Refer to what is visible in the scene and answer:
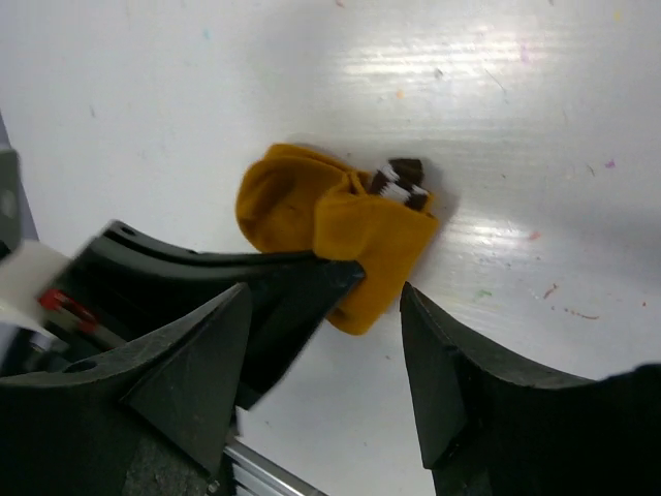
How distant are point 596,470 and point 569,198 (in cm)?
15.5

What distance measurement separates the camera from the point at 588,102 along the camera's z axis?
158 millimetres

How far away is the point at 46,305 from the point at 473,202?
0.597 feet

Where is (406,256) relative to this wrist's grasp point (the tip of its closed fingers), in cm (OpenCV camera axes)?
(3.9, -1.3, 5.1)

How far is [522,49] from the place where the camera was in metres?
0.165

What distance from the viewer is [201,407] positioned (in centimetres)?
9.9

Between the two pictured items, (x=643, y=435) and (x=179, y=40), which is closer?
(x=643, y=435)

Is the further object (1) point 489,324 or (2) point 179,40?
(2) point 179,40

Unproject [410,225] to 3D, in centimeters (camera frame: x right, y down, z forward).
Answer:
(3.3, -0.9, 19.0)

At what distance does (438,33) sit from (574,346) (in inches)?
6.19

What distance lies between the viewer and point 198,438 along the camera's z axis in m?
0.096

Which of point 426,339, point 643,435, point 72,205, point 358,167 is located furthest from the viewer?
point 72,205

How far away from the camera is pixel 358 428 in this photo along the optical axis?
0.291 m

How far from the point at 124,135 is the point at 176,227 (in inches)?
3.65

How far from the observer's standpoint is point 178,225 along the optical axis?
34.3cm

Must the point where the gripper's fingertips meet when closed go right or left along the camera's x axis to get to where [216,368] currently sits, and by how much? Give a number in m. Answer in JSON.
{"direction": "left", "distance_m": 0.028}

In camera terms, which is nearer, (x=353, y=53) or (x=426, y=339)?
(x=426, y=339)

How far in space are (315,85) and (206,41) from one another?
0.304 ft

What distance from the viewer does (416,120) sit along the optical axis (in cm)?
19.9

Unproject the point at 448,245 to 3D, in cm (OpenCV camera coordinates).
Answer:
(5.7, 0.0, 21.0)

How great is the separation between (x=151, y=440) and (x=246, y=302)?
0.236 feet

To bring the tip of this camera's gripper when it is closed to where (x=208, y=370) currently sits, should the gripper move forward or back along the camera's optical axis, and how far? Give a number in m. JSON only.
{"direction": "back", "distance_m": 0.047}

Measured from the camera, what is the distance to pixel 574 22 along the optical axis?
153 millimetres

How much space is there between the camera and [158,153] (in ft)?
1.079

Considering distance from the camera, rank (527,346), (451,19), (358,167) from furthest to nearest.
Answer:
1. (358,167)
2. (527,346)
3. (451,19)

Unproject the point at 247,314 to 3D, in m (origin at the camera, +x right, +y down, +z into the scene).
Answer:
(-0.033, 0.024, 0.144)

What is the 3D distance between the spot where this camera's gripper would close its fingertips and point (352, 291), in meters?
0.065
